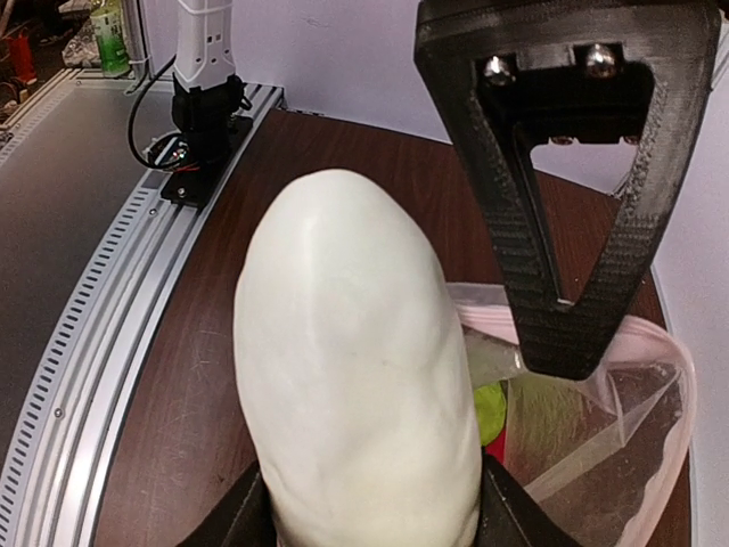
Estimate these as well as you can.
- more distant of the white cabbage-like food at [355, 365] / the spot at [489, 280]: the spot at [489, 280]
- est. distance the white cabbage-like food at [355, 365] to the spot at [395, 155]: 55.4 cm
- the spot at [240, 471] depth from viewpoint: 30.8 cm
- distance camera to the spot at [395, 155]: 58.4 cm
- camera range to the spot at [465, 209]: 54.1 cm
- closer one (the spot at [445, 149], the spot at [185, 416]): the spot at [185, 416]
